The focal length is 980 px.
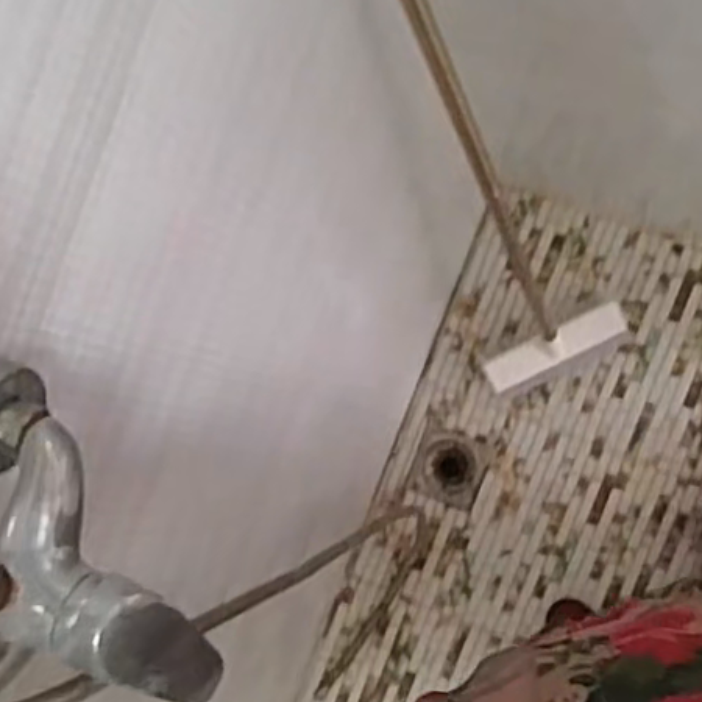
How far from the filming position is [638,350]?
1328 mm

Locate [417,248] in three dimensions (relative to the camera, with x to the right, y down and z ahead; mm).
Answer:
(86, -121, 1226)

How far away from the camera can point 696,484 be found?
128.3cm

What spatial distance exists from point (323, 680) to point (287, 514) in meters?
0.41

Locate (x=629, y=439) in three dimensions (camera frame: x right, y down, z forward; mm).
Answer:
(387, 123, 1315)

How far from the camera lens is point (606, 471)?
1324 mm

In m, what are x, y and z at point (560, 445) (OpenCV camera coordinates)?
(0.298, 0.135, 1.348)

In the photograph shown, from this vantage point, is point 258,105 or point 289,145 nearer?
point 258,105

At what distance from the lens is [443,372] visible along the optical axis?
1.40 meters

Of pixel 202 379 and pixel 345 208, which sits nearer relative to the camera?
pixel 202 379

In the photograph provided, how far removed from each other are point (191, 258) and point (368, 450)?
67.2 cm

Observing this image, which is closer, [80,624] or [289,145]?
[80,624]

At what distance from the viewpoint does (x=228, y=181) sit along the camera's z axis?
713 millimetres

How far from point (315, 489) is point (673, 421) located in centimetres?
50.1

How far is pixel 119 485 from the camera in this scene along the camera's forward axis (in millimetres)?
702

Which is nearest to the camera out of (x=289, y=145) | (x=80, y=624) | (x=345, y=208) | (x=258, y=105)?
(x=80, y=624)

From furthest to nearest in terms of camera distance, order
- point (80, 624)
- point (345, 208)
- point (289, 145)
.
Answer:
point (345, 208) → point (289, 145) → point (80, 624)

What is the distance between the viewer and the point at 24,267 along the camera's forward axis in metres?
0.54

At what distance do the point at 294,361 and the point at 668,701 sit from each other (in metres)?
0.69

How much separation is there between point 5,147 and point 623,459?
1010 mm

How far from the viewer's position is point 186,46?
607mm

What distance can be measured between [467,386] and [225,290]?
2.250ft

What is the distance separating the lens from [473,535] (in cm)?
137.4
